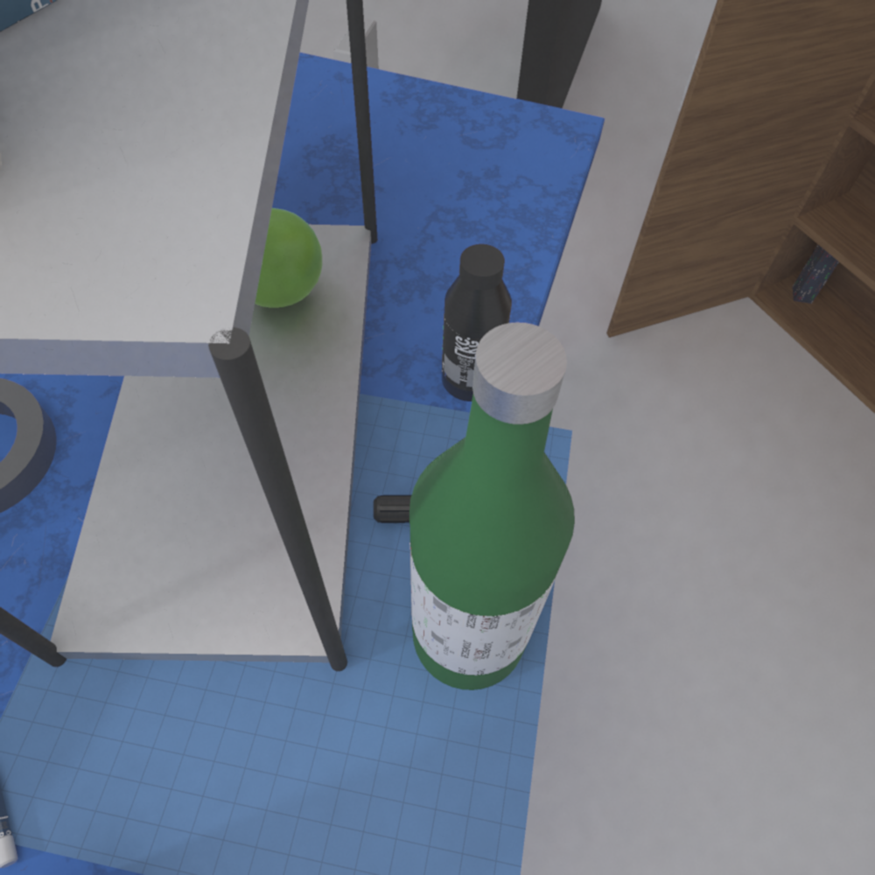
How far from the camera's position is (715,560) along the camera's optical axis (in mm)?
1386

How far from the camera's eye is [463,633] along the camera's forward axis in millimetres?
385

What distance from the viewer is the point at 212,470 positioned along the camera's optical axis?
545mm

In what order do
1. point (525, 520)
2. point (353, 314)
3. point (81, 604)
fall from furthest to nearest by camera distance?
point (353, 314) > point (81, 604) > point (525, 520)

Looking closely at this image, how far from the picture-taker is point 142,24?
0.286 meters

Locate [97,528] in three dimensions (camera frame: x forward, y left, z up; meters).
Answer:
(0.520, 0.235, -0.063)

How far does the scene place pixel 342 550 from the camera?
0.515 meters

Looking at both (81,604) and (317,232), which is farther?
(317,232)

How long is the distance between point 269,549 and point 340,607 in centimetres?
6.5

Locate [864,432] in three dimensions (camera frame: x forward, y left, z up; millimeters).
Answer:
(1539, -873, 10)

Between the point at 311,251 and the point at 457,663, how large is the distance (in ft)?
1.095

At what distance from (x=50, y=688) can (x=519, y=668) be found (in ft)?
0.987

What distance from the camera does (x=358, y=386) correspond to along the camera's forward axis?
1.934 ft

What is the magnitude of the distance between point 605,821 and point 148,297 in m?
1.184

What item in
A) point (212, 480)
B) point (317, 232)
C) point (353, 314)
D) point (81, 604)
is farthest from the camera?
point (317, 232)

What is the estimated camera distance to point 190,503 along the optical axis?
1.743ft

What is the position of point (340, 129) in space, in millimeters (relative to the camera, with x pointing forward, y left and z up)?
(776, 100, 318)

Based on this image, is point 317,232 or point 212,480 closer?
point 212,480

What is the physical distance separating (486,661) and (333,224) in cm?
44.6

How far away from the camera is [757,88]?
1.188m

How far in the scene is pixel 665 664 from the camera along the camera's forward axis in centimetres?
128.5

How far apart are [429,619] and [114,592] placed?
0.230m

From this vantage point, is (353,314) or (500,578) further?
(353,314)
